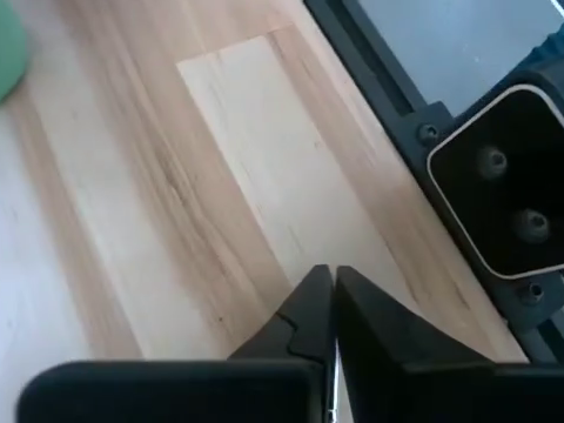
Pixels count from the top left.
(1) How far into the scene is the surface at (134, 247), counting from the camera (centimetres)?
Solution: 10.4 cm
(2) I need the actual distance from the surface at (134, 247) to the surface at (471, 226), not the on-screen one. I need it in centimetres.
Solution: 9.4 cm
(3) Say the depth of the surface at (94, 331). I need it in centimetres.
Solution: 9.7 cm
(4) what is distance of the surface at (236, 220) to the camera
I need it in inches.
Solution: 4.3 in
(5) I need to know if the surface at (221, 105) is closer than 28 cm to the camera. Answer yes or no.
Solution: yes
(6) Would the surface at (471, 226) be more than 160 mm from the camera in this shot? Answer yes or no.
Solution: no
